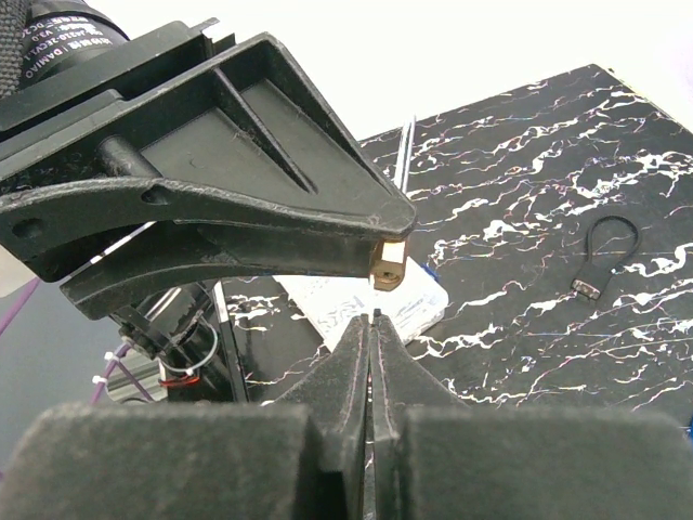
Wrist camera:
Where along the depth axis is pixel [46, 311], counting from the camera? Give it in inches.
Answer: 24.9 in
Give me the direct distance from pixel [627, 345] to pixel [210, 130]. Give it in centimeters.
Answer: 49.0 cm
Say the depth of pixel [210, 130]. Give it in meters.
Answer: 0.154 m
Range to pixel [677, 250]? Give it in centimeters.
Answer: 53.9 cm
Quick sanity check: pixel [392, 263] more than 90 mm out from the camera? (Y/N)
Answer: Y
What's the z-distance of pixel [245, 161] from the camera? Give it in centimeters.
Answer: 15.1 cm
